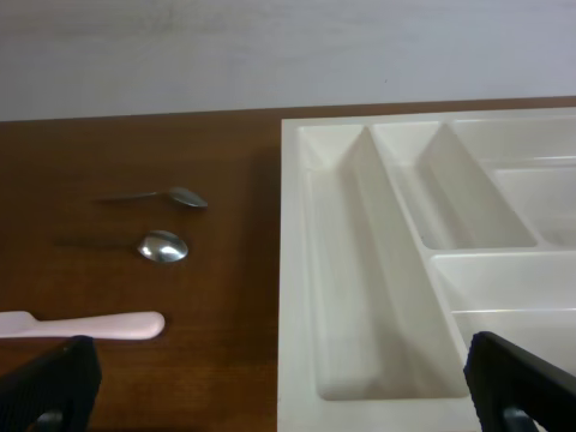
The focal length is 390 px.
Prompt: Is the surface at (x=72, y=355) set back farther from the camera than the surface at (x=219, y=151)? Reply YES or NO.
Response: NO.

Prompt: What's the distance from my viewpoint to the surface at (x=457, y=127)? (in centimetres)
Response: 41.0

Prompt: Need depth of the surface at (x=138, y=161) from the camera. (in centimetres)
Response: 47.1

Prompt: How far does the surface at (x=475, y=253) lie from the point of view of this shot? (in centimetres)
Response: 25.0

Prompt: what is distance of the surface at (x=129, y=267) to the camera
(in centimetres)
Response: 32.6

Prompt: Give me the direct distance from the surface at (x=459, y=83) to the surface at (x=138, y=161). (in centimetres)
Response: 45.1

